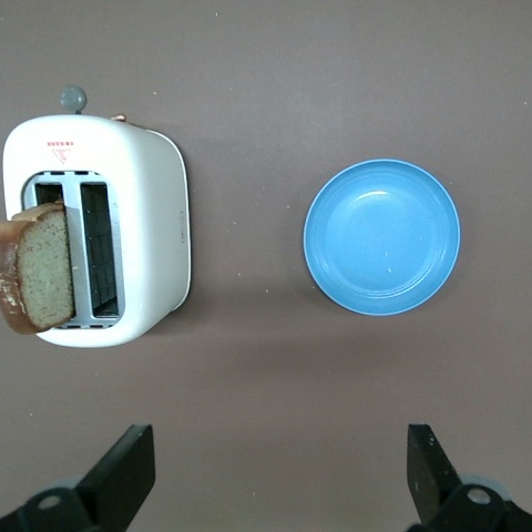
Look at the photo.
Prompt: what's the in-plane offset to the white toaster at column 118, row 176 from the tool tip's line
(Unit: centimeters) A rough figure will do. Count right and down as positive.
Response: -16, -13

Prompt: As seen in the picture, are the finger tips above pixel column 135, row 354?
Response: no

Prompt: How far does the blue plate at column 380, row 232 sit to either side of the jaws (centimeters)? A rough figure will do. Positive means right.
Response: 10

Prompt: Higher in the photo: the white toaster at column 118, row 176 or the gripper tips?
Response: the white toaster at column 118, row 176

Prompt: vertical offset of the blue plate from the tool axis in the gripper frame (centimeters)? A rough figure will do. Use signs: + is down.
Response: -8

